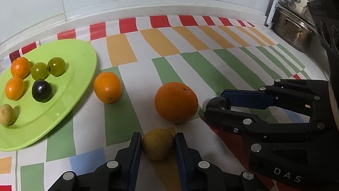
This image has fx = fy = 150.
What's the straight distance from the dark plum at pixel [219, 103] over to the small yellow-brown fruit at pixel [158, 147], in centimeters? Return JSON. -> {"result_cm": 7.5}
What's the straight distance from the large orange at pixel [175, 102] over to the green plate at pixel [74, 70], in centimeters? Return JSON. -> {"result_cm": 14.7}
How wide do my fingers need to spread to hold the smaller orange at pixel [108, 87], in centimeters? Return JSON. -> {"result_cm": 3.0}
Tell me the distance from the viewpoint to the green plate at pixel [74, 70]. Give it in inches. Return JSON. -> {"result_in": 7.1}
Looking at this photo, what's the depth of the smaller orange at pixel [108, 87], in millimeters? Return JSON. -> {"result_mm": 144}
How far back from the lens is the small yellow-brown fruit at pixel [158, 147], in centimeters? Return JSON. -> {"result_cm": 10.7}
